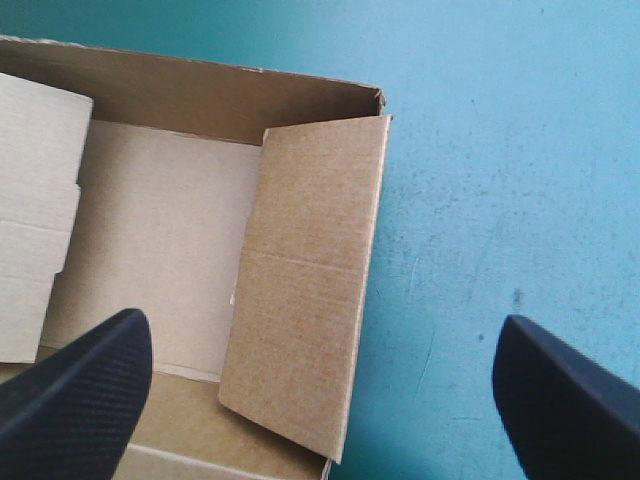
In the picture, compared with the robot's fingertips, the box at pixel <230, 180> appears higher.
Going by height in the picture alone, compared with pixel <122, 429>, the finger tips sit higher.
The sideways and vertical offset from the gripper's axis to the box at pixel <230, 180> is 7.0 centimeters to the left and 3.4 centimeters down.
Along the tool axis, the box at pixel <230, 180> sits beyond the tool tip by 26.0 centimeters.
